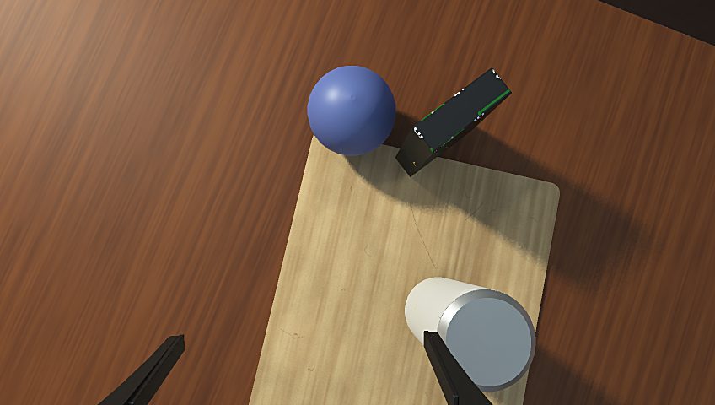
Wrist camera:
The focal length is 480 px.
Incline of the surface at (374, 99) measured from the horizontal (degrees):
28
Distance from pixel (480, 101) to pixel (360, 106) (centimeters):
8.1
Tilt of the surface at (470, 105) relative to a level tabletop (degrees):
0
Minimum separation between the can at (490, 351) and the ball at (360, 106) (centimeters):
10.7
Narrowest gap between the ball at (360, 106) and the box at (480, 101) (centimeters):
1.3
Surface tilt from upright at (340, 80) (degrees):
60
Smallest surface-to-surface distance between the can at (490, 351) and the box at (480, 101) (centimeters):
8.2
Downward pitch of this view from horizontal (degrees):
84
